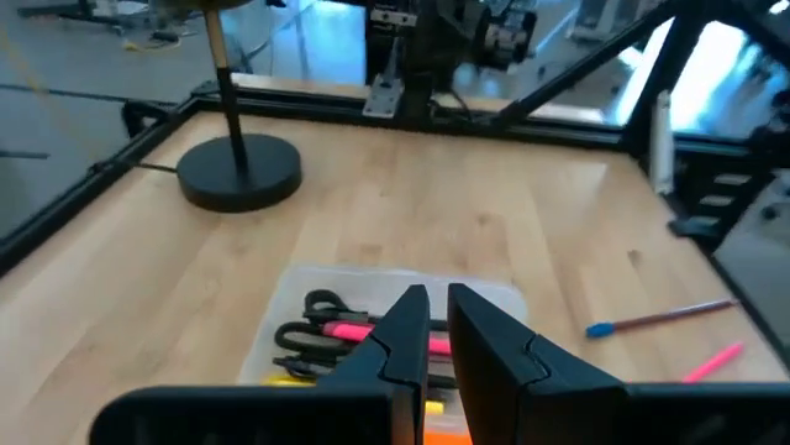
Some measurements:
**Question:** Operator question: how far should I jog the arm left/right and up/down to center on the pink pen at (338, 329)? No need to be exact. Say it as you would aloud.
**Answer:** Six centimetres to the left / thirteen centimetres down.

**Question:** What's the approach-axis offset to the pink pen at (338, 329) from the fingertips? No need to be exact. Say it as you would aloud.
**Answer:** Eighteen centimetres.

